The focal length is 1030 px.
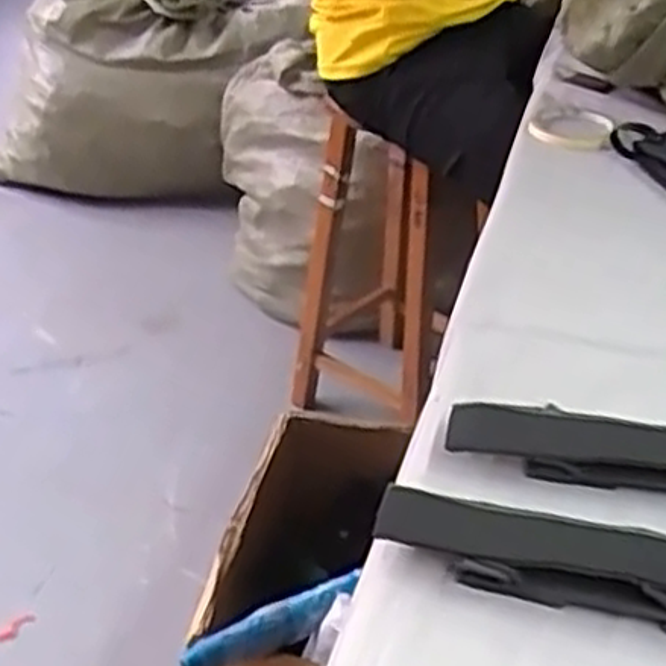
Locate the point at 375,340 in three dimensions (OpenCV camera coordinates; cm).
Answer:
(8.1, 1.3, 196.0)

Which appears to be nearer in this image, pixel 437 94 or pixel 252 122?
pixel 437 94

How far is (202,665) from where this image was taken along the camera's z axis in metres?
1.033

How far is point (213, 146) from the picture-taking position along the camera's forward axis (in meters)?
2.291

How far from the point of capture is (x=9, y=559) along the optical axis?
1.570 meters

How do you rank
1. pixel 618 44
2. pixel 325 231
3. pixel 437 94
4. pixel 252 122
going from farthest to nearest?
pixel 252 122, pixel 325 231, pixel 437 94, pixel 618 44

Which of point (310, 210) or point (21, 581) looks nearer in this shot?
point (21, 581)

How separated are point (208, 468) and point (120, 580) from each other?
0.839 feet

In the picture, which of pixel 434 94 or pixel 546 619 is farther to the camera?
pixel 434 94

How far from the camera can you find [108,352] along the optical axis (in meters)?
1.940

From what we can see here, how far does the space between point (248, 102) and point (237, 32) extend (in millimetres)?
407

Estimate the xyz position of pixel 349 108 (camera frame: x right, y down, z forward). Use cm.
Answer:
(2.3, -31.7, 142.9)

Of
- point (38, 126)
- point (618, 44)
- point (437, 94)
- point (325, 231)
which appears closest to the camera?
point (618, 44)

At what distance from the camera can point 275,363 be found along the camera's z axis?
1962 millimetres

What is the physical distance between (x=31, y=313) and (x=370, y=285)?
702 mm

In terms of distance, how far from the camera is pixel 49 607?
1.480 m

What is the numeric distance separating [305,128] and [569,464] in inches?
55.53

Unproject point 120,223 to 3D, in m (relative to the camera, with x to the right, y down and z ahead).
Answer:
(-0.495, -0.257, 2.412)

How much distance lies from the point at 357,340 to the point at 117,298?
1.825ft

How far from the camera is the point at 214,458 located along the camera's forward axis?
5.659ft

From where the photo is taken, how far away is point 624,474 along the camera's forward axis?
575 millimetres

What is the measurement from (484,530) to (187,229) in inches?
74.88

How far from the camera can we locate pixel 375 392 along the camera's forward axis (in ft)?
5.605
